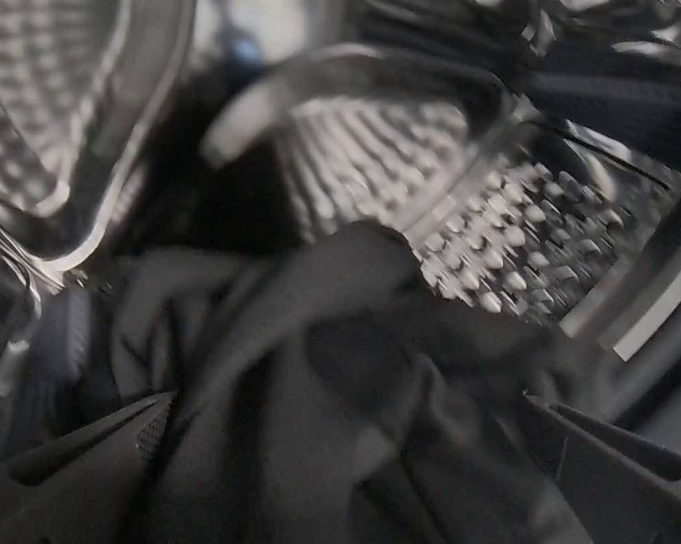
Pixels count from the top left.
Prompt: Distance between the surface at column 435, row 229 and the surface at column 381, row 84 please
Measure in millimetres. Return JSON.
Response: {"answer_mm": 159}

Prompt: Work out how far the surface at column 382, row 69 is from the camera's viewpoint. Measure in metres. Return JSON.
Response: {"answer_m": 0.229}

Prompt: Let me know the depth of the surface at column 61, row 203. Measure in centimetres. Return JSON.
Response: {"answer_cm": 20.8}

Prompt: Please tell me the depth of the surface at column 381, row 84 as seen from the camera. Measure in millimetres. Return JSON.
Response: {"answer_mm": 239}

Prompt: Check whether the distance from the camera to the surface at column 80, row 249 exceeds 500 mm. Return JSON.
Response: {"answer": false}

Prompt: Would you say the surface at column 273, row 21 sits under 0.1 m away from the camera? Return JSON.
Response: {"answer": false}

